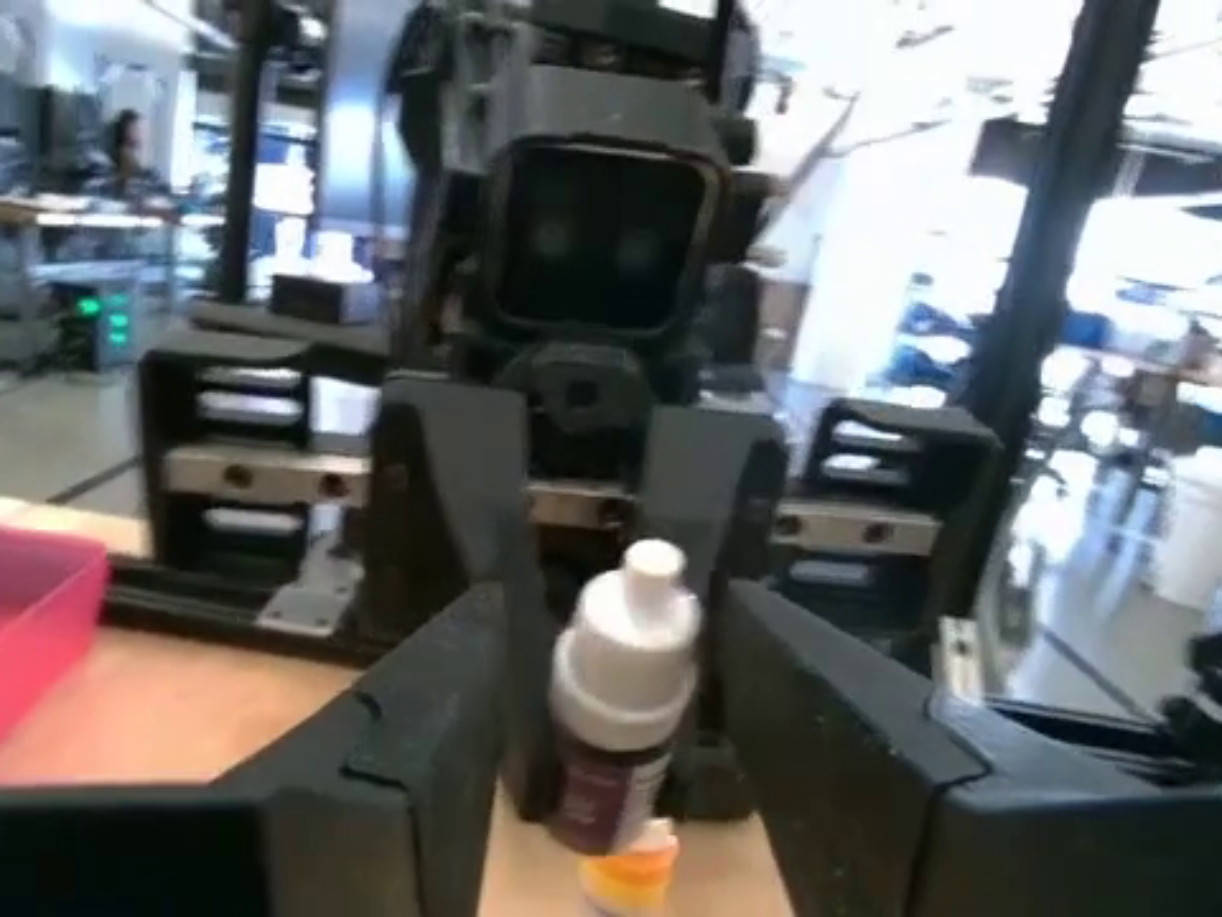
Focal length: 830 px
Operator: How much distance lies between the yellow bottle at x=622, y=880 and the small dropper bottle at x=622, y=653, point to point?
Robot: About 259 mm.
Operator: Can I get the width of the small dropper bottle at x=622, y=653?
Robot: 18 mm wide.
Operator: Say the depth of the yellow bottle at x=622, y=880.
Robot: Depth: 316 mm.
